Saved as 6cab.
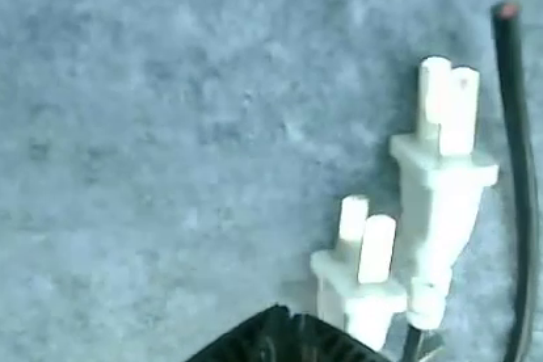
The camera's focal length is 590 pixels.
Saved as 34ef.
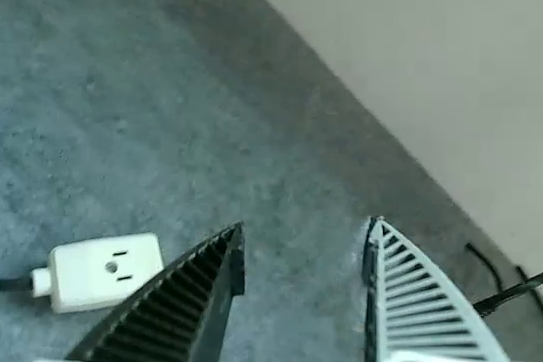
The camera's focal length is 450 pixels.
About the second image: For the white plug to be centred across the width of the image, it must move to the right.
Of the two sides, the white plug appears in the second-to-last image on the right.
